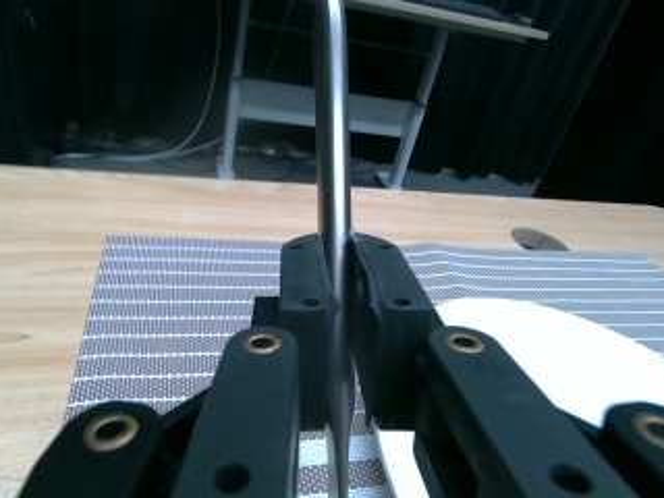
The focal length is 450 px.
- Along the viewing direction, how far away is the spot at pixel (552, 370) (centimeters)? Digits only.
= 25.7
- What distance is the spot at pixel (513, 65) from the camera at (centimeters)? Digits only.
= 212.5
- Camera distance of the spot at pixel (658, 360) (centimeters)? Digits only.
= 26.6
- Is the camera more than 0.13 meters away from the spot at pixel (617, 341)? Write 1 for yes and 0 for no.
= 1
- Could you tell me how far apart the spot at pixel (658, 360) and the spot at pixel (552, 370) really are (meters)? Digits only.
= 0.061
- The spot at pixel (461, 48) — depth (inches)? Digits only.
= 78.9
